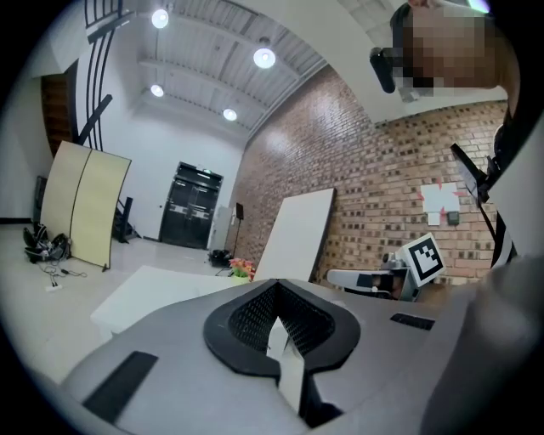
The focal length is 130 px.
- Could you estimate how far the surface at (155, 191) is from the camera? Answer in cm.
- Approximately 375.6 centimeters.
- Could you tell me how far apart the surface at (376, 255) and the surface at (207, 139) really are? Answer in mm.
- Approximately 6574 millimeters.
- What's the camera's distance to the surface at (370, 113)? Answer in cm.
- Approximately 94.7 centimeters.
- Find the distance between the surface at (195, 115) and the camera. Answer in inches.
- Approximately 170.0 inches.
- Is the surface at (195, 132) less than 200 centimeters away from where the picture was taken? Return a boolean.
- False
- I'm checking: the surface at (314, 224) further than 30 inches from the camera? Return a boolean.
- True
